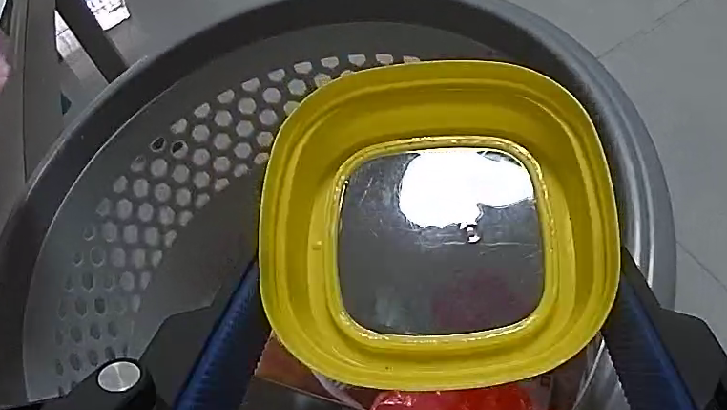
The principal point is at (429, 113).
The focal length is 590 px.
Could you estimate the x, y, z coordinates of the yellow lid relative to the camera? I'd like them in centimeters, and the axes are x forward, y left, z up. -> (11.8, -0.1, -1.9)
